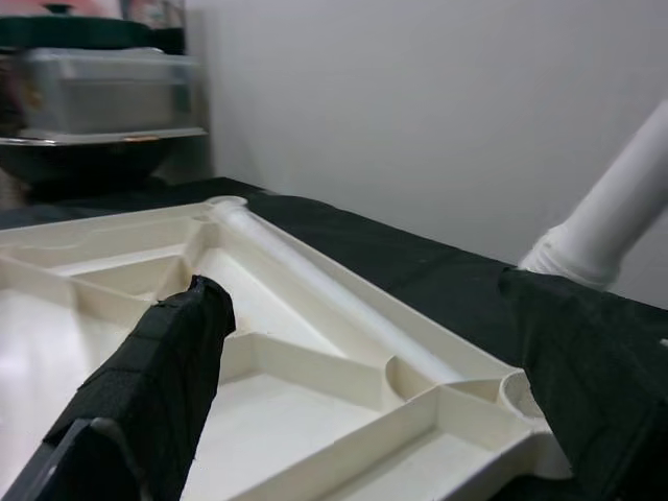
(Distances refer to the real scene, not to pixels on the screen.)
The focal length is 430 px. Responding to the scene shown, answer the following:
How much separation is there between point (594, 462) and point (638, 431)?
1.2 centimetres

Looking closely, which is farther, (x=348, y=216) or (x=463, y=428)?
(x=348, y=216)

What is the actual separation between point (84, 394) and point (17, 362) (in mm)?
267

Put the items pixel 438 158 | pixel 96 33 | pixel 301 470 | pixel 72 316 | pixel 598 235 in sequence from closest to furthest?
1. pixel 301 470
2. pixel 598 235
3. pixel 72 316
4. pixel 438 158
5. pixel 96 33

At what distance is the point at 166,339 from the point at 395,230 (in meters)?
0.516

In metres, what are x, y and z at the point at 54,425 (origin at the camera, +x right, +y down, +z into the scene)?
(-0.039, 0.024, 0.058)

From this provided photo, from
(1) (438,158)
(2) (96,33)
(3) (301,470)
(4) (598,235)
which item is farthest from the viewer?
(2) (96,33)

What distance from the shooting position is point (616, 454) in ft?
0.213

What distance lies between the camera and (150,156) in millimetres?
797

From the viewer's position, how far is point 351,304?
0.314 metres

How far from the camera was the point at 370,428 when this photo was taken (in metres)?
0.200

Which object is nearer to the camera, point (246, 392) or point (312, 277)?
point (246, 392)

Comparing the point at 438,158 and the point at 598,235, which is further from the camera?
the point at 438,158

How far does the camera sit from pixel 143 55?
0.746 meters

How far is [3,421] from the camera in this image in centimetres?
22.2

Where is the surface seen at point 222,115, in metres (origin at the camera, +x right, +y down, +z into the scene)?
(-0.220, -0.259, 0.811)

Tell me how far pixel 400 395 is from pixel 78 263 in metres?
0.317

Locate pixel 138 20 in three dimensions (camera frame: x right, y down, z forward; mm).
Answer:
(-407, -471, 860)

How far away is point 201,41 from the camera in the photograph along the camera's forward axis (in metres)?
0.795

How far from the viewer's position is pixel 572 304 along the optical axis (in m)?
0.077

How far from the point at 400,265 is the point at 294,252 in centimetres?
12.6

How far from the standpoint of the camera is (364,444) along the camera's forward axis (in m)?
0.199

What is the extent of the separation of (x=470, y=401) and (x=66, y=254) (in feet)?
1.211
